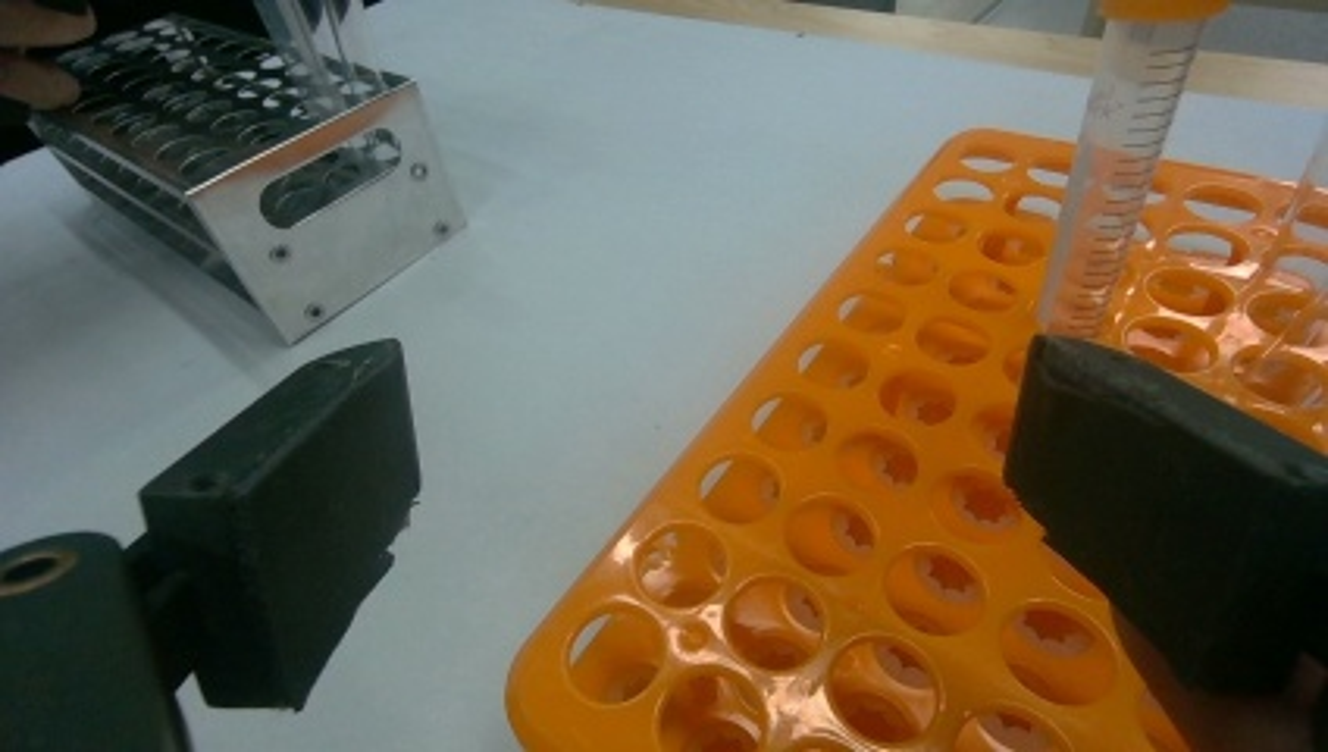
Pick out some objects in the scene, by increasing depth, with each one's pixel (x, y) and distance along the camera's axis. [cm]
- clear glass test tube: [1282, 368], 15.5 cm
- metal test tube rack: [302, 192], 27.8 cm

